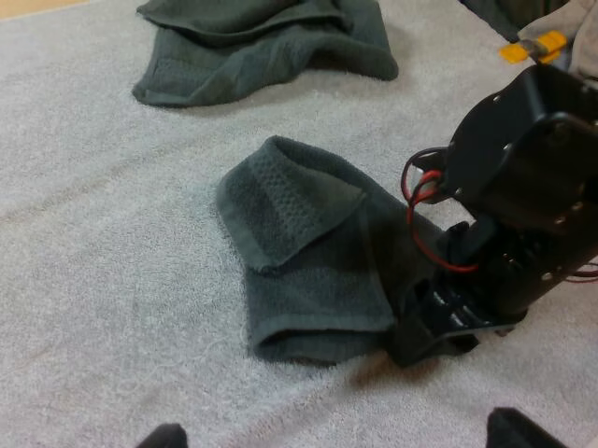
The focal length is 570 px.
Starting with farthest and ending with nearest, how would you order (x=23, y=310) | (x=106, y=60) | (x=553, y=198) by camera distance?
(x=106, y=60) > (x=23, y=310) > (x=553, y=198)

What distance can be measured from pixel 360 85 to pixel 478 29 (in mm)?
200

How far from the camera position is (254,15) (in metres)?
0.548

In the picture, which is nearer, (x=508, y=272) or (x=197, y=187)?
(x=508, y=272)

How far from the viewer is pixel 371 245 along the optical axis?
43.3cm

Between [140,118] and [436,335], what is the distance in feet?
0.981

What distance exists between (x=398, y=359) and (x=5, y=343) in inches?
9.65

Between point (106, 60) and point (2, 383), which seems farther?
point (106, 60)

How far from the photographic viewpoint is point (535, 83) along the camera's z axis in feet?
0.779

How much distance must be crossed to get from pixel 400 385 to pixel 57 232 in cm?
25.5

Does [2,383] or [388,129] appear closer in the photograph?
[2,383]

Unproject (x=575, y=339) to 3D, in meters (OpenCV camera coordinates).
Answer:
(0.201, 0.081, 0.437)

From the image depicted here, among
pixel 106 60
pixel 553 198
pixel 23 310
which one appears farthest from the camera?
pixel 106 60

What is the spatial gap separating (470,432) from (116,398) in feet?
0.740

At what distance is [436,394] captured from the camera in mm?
387

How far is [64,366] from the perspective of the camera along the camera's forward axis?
0.344 metres

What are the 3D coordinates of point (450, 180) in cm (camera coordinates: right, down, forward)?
(6.5, -2.5, 26.6)

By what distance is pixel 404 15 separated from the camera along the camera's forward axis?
64.2 cm

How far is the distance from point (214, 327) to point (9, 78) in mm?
264

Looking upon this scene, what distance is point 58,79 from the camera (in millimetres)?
468

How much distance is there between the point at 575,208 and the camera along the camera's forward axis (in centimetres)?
24.5

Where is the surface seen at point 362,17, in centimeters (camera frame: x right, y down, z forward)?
(5.2, -22.3, 58.9)

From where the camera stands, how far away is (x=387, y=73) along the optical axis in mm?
571
